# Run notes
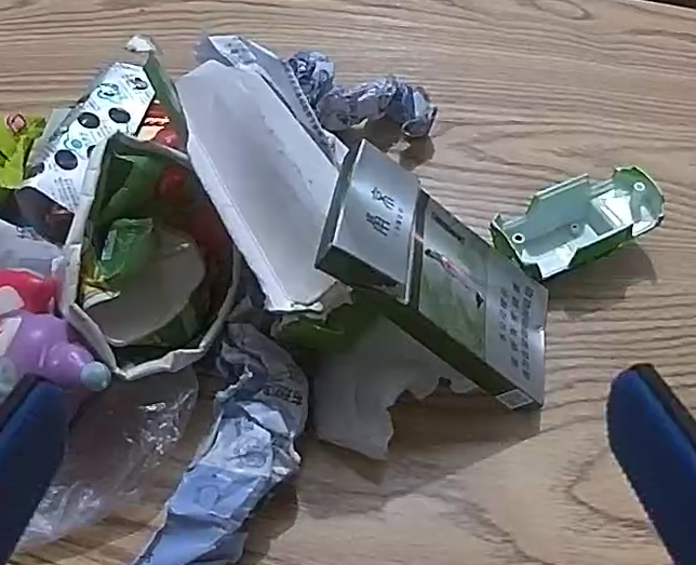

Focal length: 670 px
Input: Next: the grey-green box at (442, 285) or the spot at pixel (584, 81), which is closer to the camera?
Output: The grey-green box at (442, 285)
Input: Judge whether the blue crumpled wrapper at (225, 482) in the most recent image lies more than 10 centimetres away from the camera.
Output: Yes
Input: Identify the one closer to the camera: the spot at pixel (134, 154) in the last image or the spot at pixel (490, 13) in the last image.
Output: The spot at pixel (134, 154) in the last image
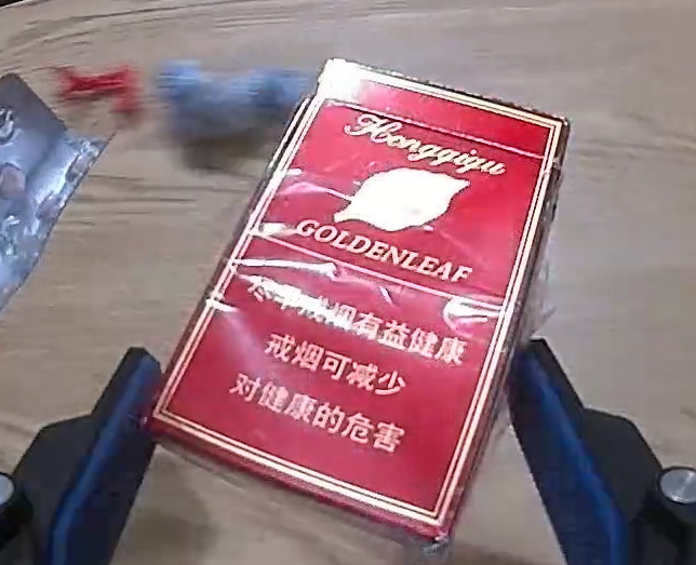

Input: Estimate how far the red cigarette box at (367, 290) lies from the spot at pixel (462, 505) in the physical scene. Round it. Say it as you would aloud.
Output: Four centimetres
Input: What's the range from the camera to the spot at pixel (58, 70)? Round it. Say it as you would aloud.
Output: Thirty-nine centimetres
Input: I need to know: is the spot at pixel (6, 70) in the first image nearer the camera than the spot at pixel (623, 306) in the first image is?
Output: No
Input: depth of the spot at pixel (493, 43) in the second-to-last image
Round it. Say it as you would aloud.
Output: Forty centimetres
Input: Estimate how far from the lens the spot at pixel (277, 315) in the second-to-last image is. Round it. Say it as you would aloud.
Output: Twenty-one centimetres
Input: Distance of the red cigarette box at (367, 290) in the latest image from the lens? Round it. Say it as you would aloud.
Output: Eleven centimetres
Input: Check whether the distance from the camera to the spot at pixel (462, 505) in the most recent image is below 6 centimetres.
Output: No
